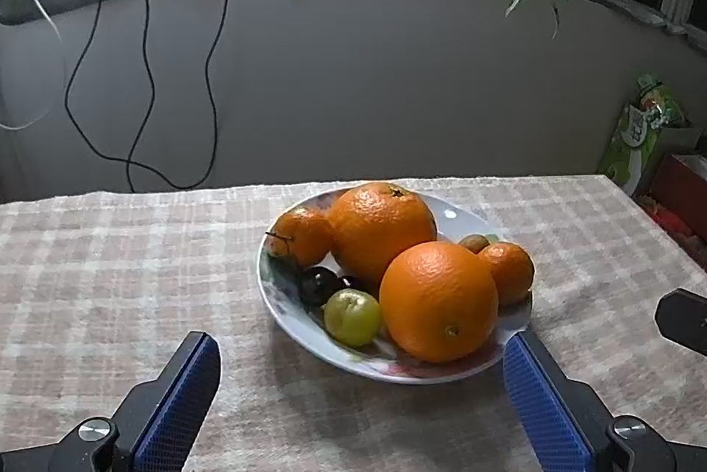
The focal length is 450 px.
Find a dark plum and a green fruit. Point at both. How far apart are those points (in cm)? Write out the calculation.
Dark plum: pixel (320, 286), depth: about 26.6 cm
Green fruit: pixel (352, 318), depth: about 24.4 cm
Offset across the image: about 2.4 cm
Depth offset = 26.6 - 24.4 = 2.2 cm
Straight-line distance = sqrt(offset across the image^2 + depth offset^2) = sqrt(2.4^2 + 2.2^2) = 3.3 cm
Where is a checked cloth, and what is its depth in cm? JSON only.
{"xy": [39, 318], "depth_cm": 24.2}
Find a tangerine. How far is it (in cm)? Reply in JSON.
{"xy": [510, 272], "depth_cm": 25.7}
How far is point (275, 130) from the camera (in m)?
0.674
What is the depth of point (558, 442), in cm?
7.8
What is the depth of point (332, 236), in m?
0.282
